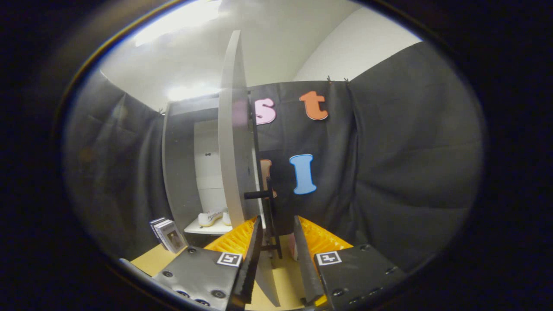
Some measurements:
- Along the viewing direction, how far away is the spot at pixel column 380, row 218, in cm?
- Maybe 64.1 cm.
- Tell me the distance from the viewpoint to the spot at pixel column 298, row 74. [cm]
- It's 202.2 cm away.
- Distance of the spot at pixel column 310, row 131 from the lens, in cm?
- Its depth is about 95.0 cm.
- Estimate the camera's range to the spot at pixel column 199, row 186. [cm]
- Estimated at 68.9 cm.
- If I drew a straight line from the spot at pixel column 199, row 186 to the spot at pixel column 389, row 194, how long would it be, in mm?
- The distance is about 1074 mm.
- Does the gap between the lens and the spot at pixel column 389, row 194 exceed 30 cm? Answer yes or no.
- yes
